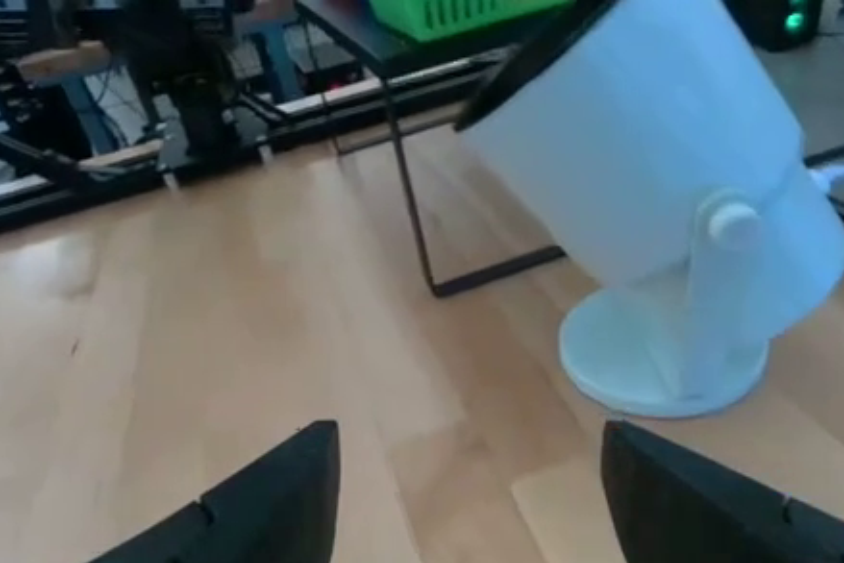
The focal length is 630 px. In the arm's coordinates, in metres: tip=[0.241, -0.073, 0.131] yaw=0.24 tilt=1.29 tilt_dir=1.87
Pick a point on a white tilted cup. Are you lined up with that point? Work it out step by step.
White tilted cup: at (664, 212)
Going straight down, the gripper lands: below the image
Offset right in the image ≈ 0.074 m
Offset up in the image ≈ 0.137 m
Image right, in the arm's axes = (cos(yaw), sin(yaw)) = (cos(0.24), sin(0.24)) = (0.971, 0.238)
Image up, in the arm's axes = (-sin(yaw), cos(yaw)) = (-0.238, 0.971)
Move = offset right × image right + offset up × image up = 0.074 × (0.971, 0.238) + 0.137 × (-0.238, 0.971) = (0.039, 0.151) m
New position = tip + move = (0.241, -0.073) + (0.039, 0.151) = (0.280, 0.078) m
Length of the move = √(0.039² + 0.151²) = 0.156 m
Lined up (within 0.02 m)? 0.156 ≥ 0.02, so no
